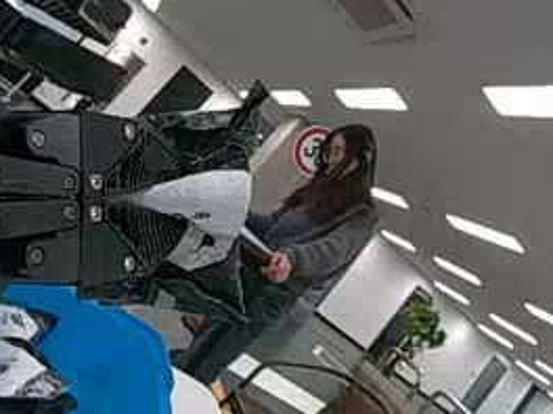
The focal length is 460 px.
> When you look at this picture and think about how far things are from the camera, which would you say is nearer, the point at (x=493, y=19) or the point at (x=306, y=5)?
the point at (x=493, y=19)
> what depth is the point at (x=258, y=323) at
1.51 m
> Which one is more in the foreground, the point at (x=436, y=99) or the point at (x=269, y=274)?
the point at (x=269, y=274)
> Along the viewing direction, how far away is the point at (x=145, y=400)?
0.50 m
